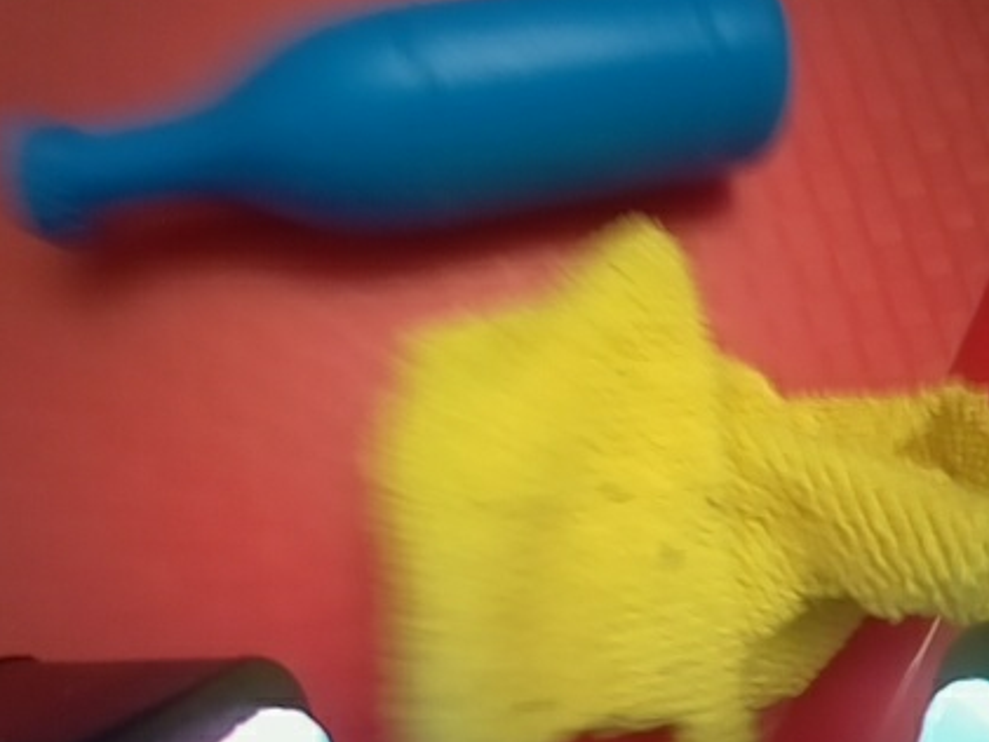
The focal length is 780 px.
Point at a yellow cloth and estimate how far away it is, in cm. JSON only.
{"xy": [687, 487], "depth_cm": 9.2}
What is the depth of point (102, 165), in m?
0.102
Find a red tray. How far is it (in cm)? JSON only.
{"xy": [123, 428], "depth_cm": 12.2}
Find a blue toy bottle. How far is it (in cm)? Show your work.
Location: (447, 111)
Edge pixels: (8, 172), (788, 67)
Size in the image = √((788 - 8)² + (172 - 67)²) = 787 px
Actual size ≈ 11.3 cm
Depth = focal length × actual size / size in the image = 780 × 11.3 / 787 = 11.2 cm
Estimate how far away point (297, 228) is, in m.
0.130
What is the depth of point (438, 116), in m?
0.106
